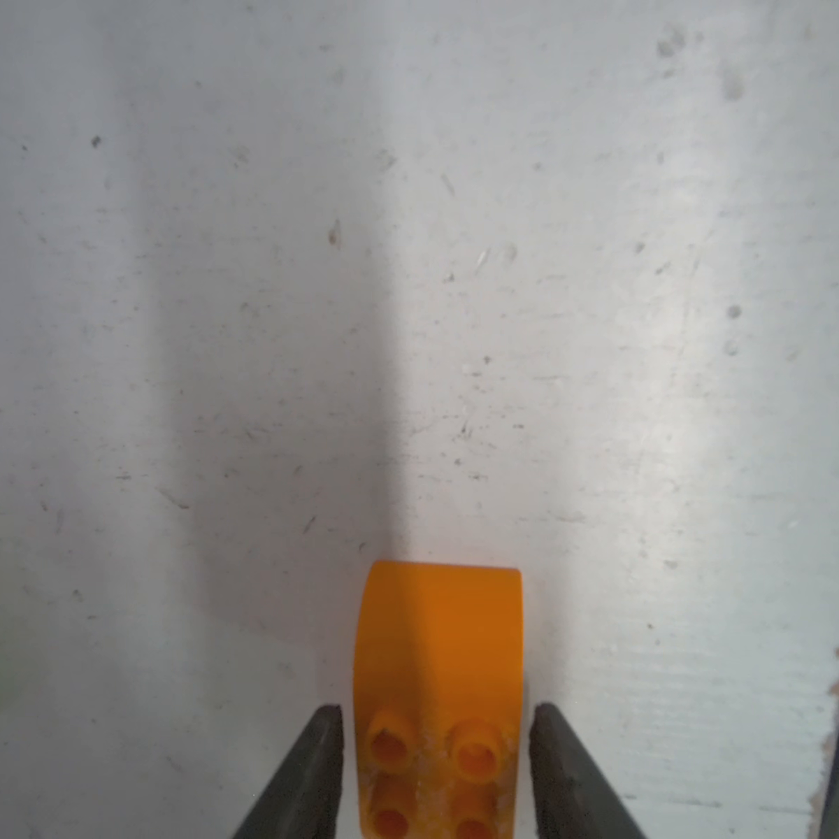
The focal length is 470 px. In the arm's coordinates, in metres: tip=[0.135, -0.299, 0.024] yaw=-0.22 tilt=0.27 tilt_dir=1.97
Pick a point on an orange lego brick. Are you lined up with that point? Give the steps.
Orange lego brick: at (438, 652)
Spot straight below the gripper: (414, 717)
Error right in the picture ≈ 0.006 m
Error up in the picture ≈ 0.021 m
Picture right, in the arm's axes = (cos(yaw), sin(yaw)) = (cos(-0.22), sin(-0.22)) = (0.976, -0.218)
Picture up, in the arm's axes = (-sin(yaw), cos(yaw)) = (0.218, 0.976)
Move = error right × picture right + error up × picture up = 0.006 × (0.976, -0.218) + 0.021 × (0.218, 0.976) = (0.010, 0.019) m
New position = tip + move = (0.135, -0.299) + (0.010, 0.019) = (0.145, -0.280) m
Distance to move = √(0.010² + 0.019²) = 0.021 m
Lined up (within 0.02 m)? 0.021 ≥ 0.02, so no
